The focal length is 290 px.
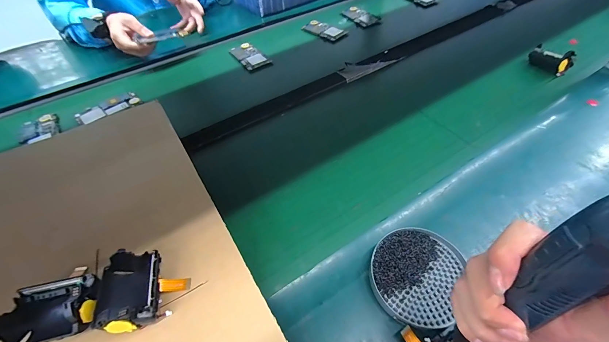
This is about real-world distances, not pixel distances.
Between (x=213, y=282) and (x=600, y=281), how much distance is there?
11.84 inches

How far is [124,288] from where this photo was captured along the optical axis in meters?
0.285

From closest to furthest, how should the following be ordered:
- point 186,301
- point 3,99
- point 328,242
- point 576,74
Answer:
point 186,301, point 328,242, point 576,74, point 3,99

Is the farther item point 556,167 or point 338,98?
point 338,98

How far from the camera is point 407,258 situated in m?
0.347

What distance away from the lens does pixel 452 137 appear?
50.9cm

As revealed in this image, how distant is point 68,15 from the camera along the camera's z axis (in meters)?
0.701

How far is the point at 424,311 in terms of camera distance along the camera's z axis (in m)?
0.318

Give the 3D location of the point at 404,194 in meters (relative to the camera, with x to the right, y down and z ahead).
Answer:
(0.150, 0.036, 0.430)

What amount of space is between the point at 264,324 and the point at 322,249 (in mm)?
139

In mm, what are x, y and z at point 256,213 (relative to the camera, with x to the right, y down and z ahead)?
(-73, 65, 441)

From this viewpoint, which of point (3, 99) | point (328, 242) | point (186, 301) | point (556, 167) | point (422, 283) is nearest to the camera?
point (186, 301)

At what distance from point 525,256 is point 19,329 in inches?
16.55

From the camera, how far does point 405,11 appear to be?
909 millimetres

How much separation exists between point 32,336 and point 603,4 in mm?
1895

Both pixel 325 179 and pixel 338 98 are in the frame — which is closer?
pixel 325 179

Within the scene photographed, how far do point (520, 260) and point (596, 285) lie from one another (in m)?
0.033

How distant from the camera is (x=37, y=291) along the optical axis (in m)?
0.279

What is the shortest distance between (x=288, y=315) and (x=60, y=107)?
0.647m

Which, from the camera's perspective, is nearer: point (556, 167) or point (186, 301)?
point (186, 301)

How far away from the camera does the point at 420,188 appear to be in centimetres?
43.4

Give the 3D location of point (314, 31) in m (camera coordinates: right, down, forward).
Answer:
(0.028, -0.376, 0.773)

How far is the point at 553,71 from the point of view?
60.0 centimetres
